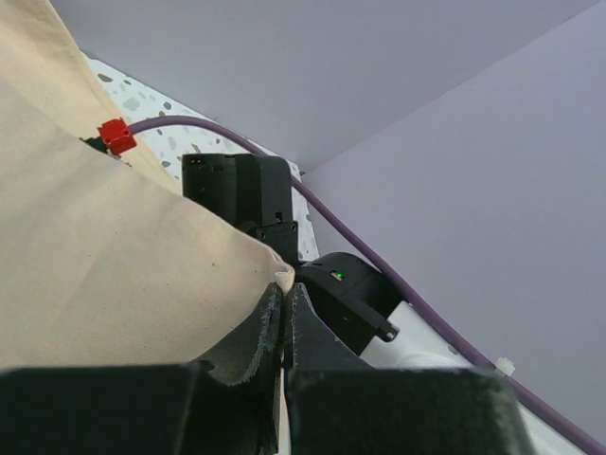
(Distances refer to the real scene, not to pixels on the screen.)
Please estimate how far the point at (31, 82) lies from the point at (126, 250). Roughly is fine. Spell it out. Thirty-two centimetres
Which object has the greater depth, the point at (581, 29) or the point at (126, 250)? The point at (581, 29)
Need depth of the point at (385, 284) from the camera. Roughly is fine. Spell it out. Twenty-three centimetres
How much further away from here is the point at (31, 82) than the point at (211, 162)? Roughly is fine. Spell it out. Fourteen centimetres
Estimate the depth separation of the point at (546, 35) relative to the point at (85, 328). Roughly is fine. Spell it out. Forty-four centimetres
